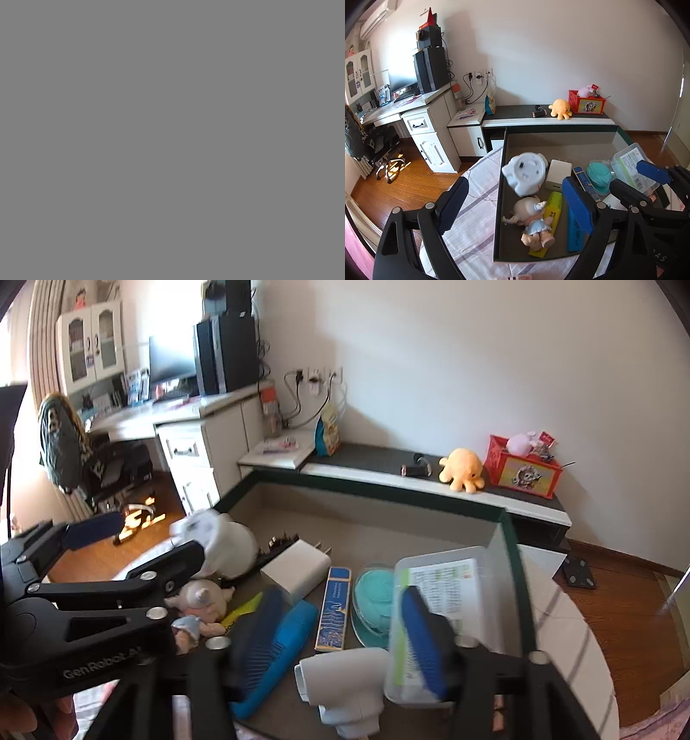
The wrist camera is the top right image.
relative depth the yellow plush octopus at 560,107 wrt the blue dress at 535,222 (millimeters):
852
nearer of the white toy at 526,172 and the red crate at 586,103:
white toy
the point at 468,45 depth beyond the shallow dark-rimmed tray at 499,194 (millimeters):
756
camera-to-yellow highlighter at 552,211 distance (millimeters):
160
